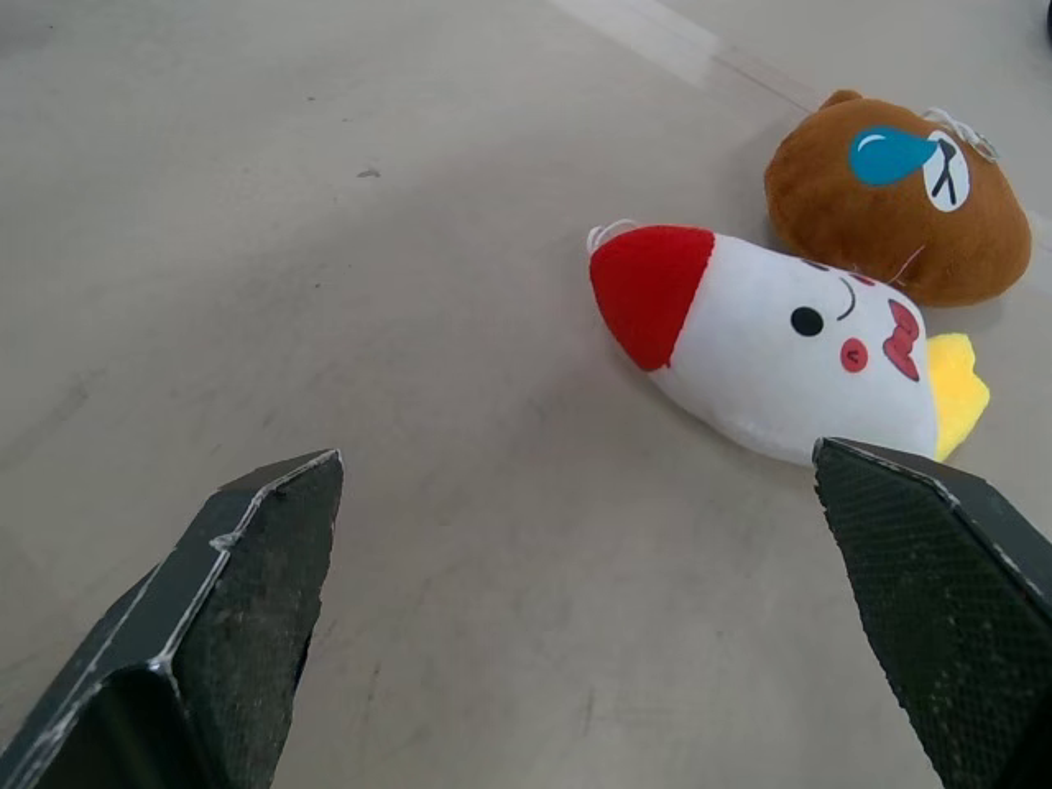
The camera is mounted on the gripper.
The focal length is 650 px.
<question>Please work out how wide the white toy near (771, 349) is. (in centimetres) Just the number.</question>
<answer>5.7</answer>
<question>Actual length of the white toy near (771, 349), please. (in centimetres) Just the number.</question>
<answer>9.9</answer>
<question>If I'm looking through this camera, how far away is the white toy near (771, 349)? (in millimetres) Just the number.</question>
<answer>177</answer>
